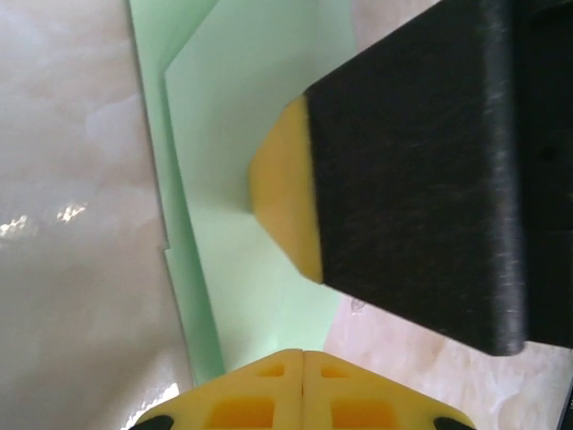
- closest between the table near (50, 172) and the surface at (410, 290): surface at (410, 290)
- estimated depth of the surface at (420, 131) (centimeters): 6.0
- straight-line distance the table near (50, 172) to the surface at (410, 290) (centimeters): 7.7
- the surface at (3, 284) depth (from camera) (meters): 0.084
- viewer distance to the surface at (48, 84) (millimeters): 92
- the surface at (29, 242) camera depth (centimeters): 8.8
